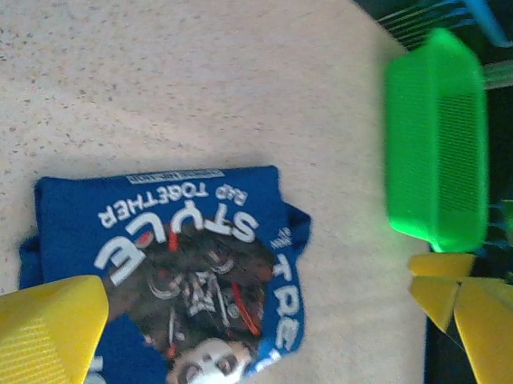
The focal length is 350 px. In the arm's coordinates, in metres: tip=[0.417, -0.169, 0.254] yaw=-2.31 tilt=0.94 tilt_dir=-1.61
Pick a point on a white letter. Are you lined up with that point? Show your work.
White letter: at (245, 223)
Where the gripper would land, going straight down: (58, 230)
Gap right in the picture ≈ 0.168 m
Gap up in the picture ≈ -0.006 m
Picture right, in the arm's axes = (cos(yaw), sin(yaw)) = (cos(-2.31), sin(-2.31)) = (-0.674, -0.739)
Picture up, in the arm's axes = (-sin(yaw), cos(yaw)) = (0.739, -0.674)
Move = gap right × picture right + gap up × picture up = 0.168 × (-0.674, -0.739) + (-0.006) × (0.739, -0.674) = (-0.118, -0.120) m
Target = tip + move = (0.417, -0.169) + (-0.118, -0.120) = (0.299, -0.289) m
Length of the move = √((-0.118)² + (-0.120)²) = 0.168 m
Lined up (within 0.02 m)? 0.168 ≥ 0.02, so no
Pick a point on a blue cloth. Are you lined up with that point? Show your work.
Blue cloth: at (92, 220)
Where the gripper would land, going straight down: (58, 230)
Gap right in the picture ≈ 0.022 m
Gap up in the picture ≈ 0.005 m
Picture right, in the arm's axes = (cos(yaw), sin(yaw)) = (cos(-2.31), sin(-2.31)) = (-0.674, -0.739)
Picture up, in the arm's axes = (-sin(yaw), cos(yaw)) = (0.739, -0.674)
Move = gap right × picture right + gap up × picture up = 0.022 × (-0.674, -0.739) + 0.005 × (0.739, -0.674) = (-0.011, -0.020) m
Target = tip + move = (0.417, -0.169) + (-0.011, -0.020) = (0.406, -0.189) m
Length of the move = √((-0.011)² + (-0.020)²) = 0.023 m
Lined up (within 0.02 m)? 0.023 ≥ 0.02, so no
